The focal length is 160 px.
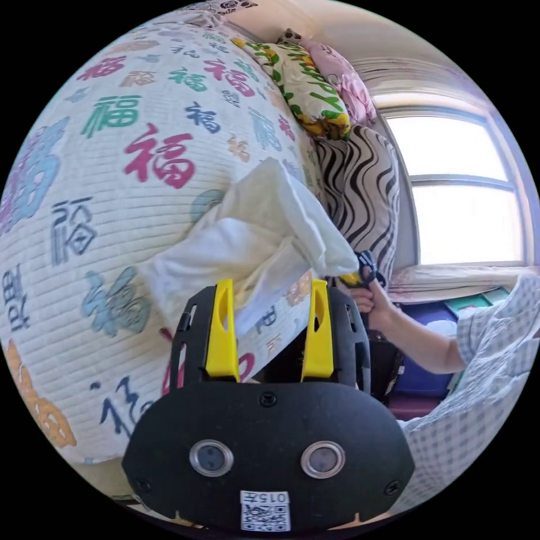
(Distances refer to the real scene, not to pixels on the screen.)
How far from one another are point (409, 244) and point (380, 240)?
0.56 metres

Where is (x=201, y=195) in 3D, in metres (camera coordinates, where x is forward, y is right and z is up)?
(0.222, -0.115, 0.129)

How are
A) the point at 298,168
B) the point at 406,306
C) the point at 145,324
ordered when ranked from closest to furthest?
the point at 145,324 → the point at 298,168 → the point at 406,306

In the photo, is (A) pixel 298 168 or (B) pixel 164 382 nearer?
(B) pixel 164 382

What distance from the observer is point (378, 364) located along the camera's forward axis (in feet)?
1.73

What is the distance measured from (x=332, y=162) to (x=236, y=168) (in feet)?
2.50

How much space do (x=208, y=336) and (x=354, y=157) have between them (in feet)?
2.92

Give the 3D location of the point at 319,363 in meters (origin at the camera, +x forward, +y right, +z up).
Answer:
(0.063, 0.021, -0.040)

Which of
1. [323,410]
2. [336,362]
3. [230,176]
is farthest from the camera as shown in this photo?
[230,176]

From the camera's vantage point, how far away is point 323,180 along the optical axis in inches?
31.43

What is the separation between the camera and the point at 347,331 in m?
0.08

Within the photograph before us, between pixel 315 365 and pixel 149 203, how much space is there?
0.811 feet

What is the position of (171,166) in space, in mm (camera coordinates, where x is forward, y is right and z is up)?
(175, -153, 165)

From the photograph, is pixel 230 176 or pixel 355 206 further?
pixel 355 206

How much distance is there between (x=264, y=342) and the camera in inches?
12.82

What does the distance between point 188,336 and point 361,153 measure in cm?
90.6

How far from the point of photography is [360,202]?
0.57 m

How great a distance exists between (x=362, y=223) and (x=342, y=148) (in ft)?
1.81

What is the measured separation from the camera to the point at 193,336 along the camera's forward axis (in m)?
0.07

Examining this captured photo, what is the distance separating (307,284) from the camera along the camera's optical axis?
1.615 feet

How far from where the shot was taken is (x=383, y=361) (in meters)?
0.52

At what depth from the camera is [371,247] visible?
584 millimetres

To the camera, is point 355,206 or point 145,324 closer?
point 145,324
